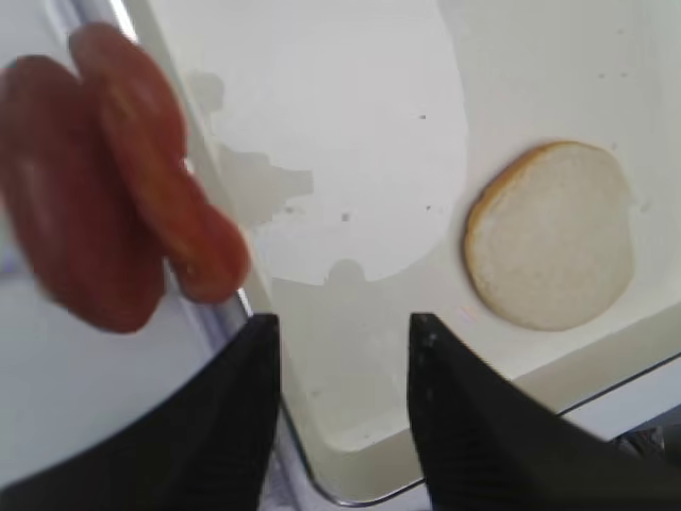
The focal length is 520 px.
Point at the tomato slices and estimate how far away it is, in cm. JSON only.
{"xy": [108, 192], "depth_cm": 14.7}
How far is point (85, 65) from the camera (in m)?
0.137
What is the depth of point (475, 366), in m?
0.091
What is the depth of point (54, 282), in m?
0.136
